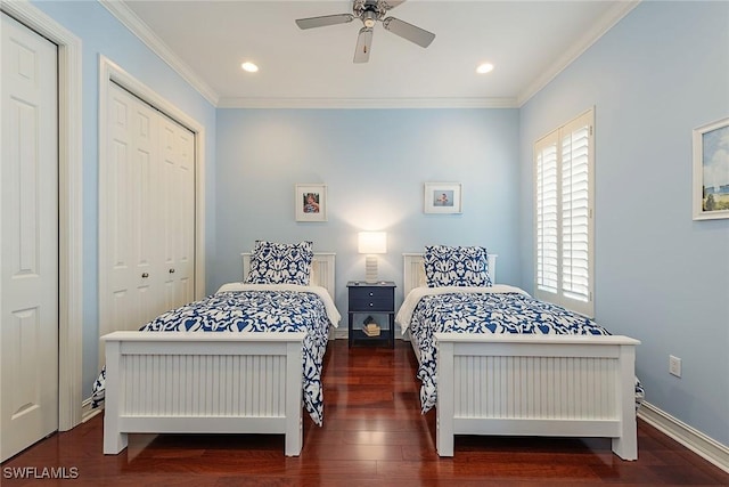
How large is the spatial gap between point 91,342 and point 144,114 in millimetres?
1794

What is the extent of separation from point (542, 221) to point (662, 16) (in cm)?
189

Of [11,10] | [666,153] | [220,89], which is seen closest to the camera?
[11,10]

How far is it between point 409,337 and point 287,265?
63.0 inches

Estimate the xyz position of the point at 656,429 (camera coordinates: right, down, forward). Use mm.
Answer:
(1747, 1110, 2186)

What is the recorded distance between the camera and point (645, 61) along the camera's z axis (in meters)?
2.34

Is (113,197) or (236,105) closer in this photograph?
(113,197)

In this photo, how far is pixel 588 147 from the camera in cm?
294

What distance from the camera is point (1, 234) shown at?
5.93ft

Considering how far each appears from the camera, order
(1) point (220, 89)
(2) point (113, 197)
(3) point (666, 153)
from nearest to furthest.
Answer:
(3) point (666, 153), (2) point (113, 197), (1) point (220, 89)

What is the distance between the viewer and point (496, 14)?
2.63 m

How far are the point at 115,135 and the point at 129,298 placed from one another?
120cm

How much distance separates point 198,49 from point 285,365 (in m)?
2.81

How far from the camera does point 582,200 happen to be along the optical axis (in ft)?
9.91

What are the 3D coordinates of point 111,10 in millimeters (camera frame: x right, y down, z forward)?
(-1742, -1597, 2512)

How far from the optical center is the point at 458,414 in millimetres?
1915

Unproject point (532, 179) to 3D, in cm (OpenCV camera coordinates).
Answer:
(181, -69, 395)

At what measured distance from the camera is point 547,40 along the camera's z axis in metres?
2.99

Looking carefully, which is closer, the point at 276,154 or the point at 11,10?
the point at 11,10

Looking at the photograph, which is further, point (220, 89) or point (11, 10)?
point (220, 89)

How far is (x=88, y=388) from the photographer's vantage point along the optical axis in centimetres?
234

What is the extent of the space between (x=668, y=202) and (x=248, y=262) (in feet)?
12.2

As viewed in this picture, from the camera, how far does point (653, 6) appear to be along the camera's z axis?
2.26 metres
